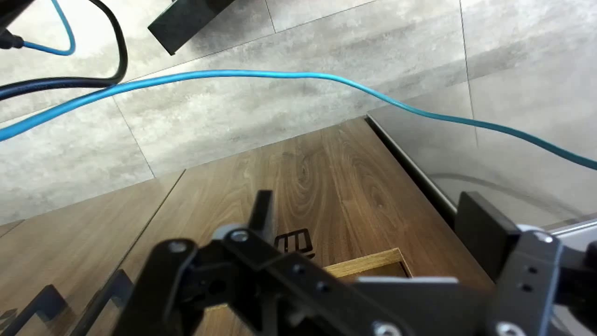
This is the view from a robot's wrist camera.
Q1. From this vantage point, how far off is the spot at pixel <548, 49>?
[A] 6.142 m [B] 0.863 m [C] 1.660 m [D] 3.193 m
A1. [B] 0.863 m

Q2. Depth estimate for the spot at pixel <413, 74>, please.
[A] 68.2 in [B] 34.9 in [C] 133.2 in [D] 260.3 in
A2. [B] 34.9 in

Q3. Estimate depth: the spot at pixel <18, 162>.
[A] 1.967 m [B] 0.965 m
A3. [B] 0.965 m

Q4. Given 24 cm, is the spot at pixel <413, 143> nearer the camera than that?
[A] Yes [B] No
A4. [B] No

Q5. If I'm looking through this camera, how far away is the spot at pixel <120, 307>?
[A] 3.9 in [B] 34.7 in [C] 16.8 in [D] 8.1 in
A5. [C] 16.8 in

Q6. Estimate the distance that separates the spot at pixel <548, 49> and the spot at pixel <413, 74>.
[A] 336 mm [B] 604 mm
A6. [A] 336 mm

